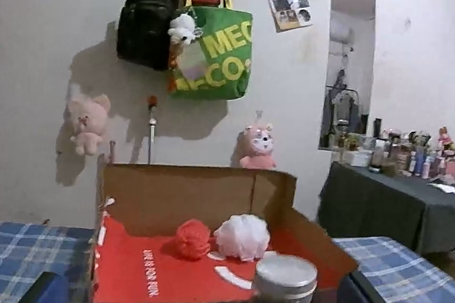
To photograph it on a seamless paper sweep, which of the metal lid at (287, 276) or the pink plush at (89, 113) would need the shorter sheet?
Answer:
The metal lid.
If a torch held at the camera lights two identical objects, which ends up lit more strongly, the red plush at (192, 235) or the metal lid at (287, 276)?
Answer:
The metal lid.
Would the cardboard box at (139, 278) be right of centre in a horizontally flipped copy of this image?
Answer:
Yes.
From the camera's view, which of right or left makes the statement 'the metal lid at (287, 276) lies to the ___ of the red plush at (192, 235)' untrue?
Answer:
Left.
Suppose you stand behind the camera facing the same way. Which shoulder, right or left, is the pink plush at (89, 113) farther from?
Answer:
Right.
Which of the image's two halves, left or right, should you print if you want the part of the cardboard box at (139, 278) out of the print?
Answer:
Right.
